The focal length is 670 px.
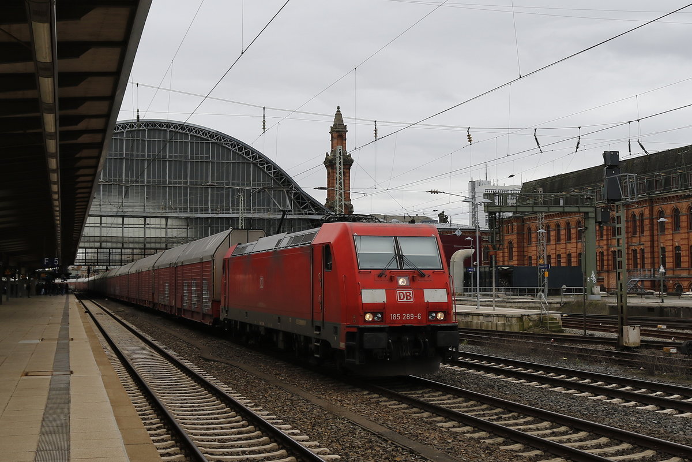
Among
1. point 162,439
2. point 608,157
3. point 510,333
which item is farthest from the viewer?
point 510,333

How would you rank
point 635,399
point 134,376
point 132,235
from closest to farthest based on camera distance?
point 635,399 < point 134,376 < point 132,235

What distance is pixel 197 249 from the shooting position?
90.3ft

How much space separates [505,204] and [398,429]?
37805 millimetres

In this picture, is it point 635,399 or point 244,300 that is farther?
point 244,300

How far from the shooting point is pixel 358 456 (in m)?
7.92

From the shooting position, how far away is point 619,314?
61.8ft

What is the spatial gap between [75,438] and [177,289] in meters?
23.8

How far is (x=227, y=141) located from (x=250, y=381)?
66.2m

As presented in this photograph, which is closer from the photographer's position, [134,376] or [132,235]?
[134,376]

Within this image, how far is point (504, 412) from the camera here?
10.3 m

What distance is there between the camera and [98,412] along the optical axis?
29.8 ft

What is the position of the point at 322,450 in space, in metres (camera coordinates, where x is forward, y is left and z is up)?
(7.99, 0.29, -2.63)

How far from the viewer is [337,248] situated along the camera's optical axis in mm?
12828

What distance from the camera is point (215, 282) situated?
23438mm

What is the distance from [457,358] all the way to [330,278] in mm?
3015

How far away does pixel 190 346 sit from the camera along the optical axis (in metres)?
21.5

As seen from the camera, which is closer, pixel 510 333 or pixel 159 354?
pixel 159 354

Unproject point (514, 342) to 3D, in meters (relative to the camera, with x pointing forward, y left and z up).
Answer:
(20.58, -5.19, -3.45)

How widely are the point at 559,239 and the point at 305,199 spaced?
96.2 ft

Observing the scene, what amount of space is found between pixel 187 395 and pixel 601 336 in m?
17.4

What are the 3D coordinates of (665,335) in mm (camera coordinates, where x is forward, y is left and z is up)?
(22938, -10994, -3585)

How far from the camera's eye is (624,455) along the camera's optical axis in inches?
310
